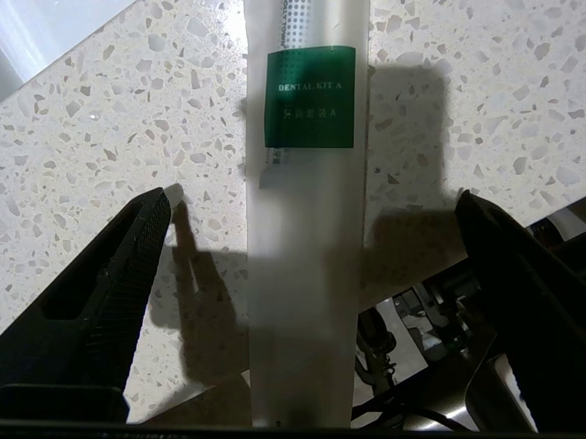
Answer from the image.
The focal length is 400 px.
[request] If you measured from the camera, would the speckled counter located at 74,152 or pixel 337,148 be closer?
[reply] Pixel 337,148.
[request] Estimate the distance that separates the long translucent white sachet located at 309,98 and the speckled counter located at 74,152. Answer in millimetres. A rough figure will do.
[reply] 85 millimeters.
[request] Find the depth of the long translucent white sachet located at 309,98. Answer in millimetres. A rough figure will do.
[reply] 114 millimeters.
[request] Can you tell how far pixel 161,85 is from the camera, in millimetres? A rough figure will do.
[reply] 131 millimeters.
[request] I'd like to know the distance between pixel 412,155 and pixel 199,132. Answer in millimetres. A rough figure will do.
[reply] 71 millimeters.
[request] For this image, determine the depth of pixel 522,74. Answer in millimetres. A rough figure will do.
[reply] 123 millimeters.
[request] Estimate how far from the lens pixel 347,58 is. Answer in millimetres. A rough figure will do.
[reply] 114 millimeters.
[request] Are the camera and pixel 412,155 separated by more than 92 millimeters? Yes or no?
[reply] Yes.
